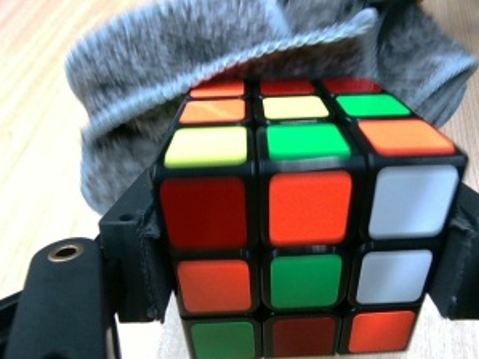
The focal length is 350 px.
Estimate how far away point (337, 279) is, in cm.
8.0
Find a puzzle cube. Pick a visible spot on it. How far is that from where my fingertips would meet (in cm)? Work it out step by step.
Where the fingertips would meet: pixel (298, 198), depth ≈ 11.2 cm
Puzzle cube: pixel (305, 233), depth ≈ 7.4 cm
Forward = object depth − fingertip depth = 7.4 − 11.2 = -3.8 cm
Right of the fingertips ≈ -0.2 cm
Down from the fingertips ≈ 0.7 cm
Straight-line distance = √(forward² + right² + down²) = √((-3.8)² + (-0.2)² + 0.7²) = 3.9 cm
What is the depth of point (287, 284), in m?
0.080
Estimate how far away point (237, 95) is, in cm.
9.7
